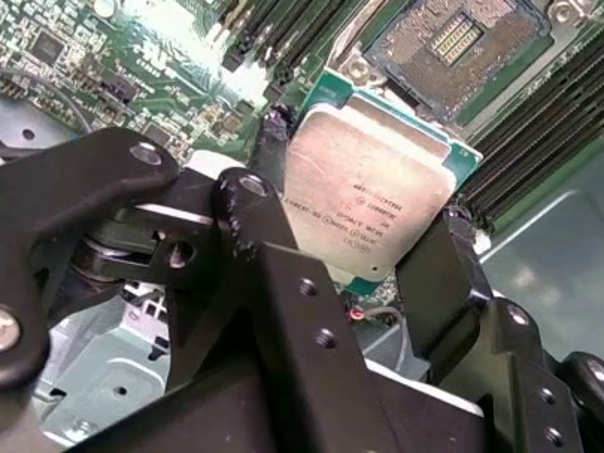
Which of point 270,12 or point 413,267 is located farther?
point 270,12

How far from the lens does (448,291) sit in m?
0.135

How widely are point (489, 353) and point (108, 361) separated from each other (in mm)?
182

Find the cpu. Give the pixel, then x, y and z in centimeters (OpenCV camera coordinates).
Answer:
[360, 207], at (1.5, -0.5, 15.2)

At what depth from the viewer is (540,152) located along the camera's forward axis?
272mm

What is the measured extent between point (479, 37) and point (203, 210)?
0.176 meters

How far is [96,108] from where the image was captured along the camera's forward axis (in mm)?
269

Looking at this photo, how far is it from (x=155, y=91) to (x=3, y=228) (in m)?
0.199

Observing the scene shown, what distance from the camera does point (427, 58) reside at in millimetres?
247

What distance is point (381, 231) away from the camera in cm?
15.5

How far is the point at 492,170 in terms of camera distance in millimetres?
277

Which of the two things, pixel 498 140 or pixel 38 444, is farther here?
pixel 498 140

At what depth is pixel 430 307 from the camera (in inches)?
5.45

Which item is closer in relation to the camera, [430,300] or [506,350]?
[506,350]

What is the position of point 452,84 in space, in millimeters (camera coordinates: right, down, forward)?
(65, -62, 253)

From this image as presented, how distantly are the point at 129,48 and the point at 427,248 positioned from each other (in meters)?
0.168

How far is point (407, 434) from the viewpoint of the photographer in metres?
0.082

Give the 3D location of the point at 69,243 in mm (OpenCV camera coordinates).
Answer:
(-36, 3, 92)
